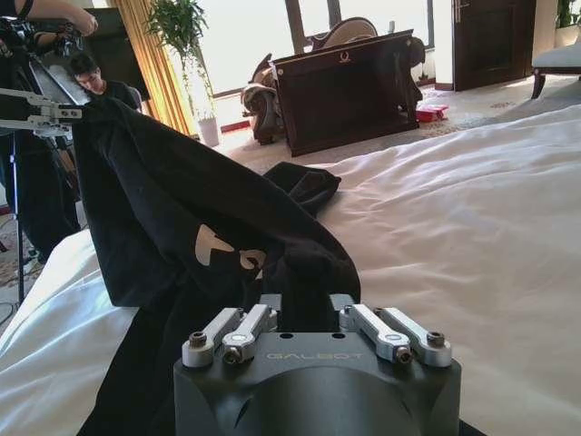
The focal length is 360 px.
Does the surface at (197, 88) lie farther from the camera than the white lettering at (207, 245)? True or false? true
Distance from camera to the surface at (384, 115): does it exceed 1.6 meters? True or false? true
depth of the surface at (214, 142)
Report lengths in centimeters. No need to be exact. Roughly 419 centimeters.
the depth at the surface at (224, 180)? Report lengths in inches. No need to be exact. It's roughly 15 inches from the lens.
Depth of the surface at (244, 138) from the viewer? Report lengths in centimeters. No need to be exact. Roughly 423 centimeters from the viewpoint.
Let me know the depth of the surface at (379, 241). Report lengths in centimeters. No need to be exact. About 36 centimeters.
